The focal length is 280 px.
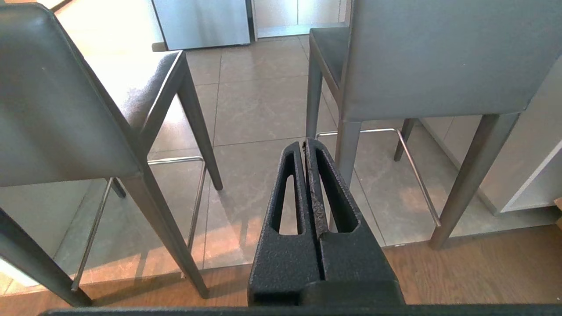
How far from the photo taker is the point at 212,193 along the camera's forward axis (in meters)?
1.095

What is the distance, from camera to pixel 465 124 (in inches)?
38.80

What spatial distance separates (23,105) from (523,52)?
2.429 feet

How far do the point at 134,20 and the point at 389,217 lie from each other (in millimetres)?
2690

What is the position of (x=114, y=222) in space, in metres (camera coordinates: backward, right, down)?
(-1.011, -0.612, 0.224)

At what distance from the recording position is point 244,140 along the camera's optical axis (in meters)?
1.313

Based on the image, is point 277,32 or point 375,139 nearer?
point 375,139

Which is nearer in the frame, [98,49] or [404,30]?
[404,30]

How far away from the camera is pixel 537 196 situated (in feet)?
2.879

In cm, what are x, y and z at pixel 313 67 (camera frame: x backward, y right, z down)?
(-87.1, 8.9, -28.5)

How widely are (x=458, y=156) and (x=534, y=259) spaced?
1.259ft

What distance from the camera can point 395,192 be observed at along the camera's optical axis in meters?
1.073

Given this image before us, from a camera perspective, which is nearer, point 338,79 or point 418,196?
point 338,79

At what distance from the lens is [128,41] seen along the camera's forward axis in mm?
2178

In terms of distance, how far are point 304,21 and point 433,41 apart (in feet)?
6.101

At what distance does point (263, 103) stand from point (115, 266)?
3.258 feet

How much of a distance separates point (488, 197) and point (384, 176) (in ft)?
1.134

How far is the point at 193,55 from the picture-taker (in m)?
1.970

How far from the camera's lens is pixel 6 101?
34.6cm

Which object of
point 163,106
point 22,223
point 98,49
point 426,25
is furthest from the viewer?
point 98,49

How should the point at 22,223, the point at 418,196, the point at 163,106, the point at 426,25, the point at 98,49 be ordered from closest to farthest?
the point at 426,25
the point at 163,106
the point at 22,223
the point at 418,196
the point at 98,49

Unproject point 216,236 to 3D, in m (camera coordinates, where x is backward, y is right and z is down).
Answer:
(-0.962, -0.230, 0.260)

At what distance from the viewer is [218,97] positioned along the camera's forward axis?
5.167 ft
